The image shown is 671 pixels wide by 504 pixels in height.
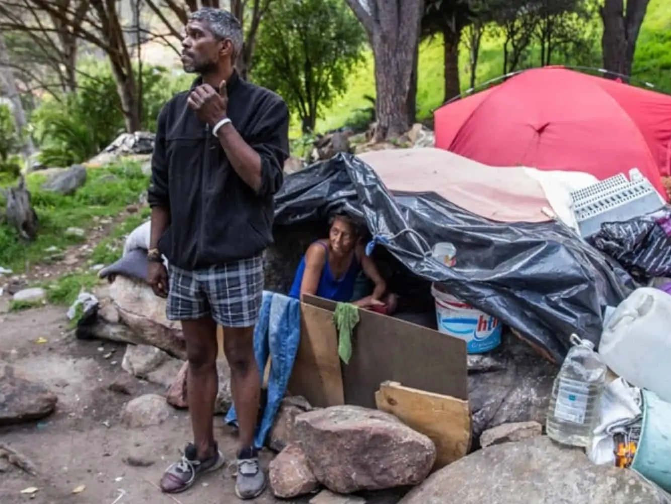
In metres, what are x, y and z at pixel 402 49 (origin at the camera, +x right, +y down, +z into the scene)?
(0.78, -2.36, 8.20)

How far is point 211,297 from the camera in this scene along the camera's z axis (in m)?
2.57

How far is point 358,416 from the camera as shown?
2.79 m

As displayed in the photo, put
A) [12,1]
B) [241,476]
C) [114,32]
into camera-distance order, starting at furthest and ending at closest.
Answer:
1. [12,1]
2. [114,32]
3. [241,476]

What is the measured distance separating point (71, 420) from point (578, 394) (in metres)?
2.39

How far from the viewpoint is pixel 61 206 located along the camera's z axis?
27.6ft

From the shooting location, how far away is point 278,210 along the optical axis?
382 centimetres

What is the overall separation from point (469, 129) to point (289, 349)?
154 inches

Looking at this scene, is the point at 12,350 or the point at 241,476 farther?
the point at 12,350

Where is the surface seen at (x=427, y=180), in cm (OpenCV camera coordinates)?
(52, -40, 396)

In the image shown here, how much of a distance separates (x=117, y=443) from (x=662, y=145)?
526 cm

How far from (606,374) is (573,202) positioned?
4.86ft

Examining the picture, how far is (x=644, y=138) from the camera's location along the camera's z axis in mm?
6092

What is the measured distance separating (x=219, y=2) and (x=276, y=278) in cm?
1038

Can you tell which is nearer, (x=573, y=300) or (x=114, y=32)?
(x=573, y=300)

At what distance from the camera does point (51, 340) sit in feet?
14.6

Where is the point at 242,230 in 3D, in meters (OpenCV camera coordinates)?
(-0.33, -0.08, 2.49)

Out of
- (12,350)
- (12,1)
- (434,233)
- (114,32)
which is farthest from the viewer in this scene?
(12,1)

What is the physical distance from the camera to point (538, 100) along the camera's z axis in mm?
6233

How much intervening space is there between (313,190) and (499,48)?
53.7 ft

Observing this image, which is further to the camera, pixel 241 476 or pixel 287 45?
pixel 287 45

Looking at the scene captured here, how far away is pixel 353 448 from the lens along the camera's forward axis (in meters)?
2.61

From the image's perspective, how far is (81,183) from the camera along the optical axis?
31.6 feet
